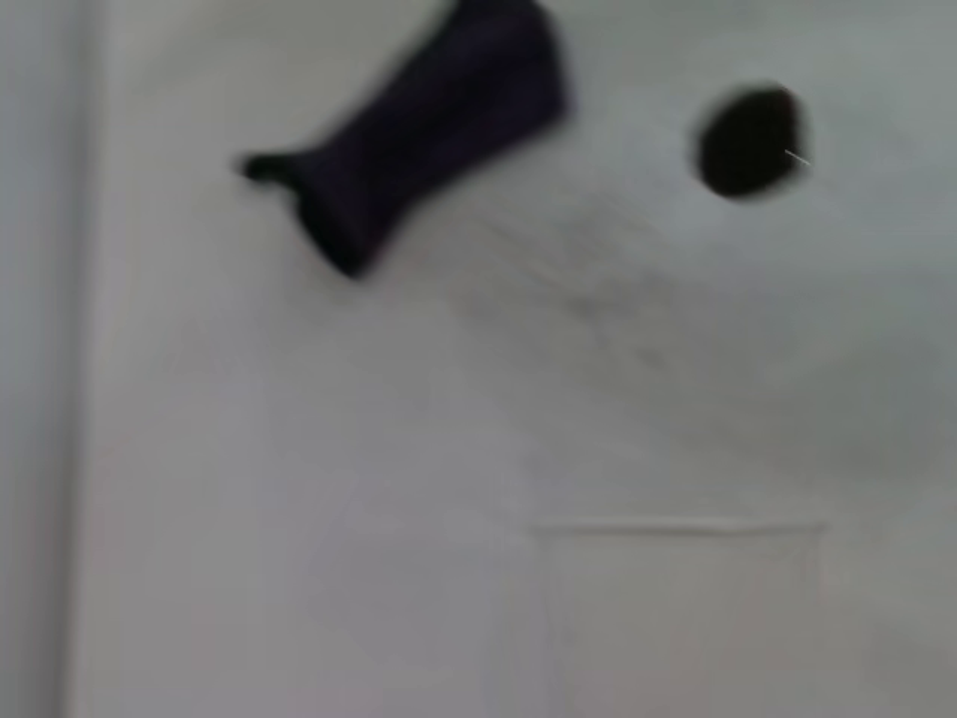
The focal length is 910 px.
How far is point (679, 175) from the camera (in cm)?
28.4
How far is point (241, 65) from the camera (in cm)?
44.2
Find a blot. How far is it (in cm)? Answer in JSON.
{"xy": [749, 142], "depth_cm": 27.6}
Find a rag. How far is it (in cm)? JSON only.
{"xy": [419, 127], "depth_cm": 33.2}
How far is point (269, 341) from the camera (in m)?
0.36
